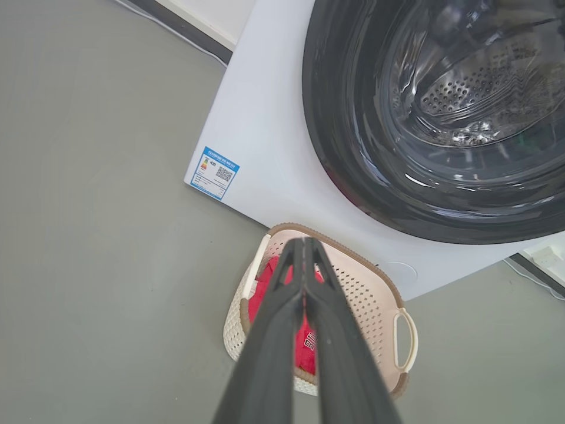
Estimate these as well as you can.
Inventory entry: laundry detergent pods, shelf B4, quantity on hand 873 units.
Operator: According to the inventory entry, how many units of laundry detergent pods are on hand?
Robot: There are 873 units of laundry detergent pods on hand.
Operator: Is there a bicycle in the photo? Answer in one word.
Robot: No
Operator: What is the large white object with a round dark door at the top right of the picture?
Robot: It is a front-loading washing machine.
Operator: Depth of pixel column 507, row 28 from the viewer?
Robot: approximately 30.4 centimeters
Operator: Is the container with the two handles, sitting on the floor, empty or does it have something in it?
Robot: It has something red in it.
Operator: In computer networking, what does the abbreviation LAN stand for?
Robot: Local area network
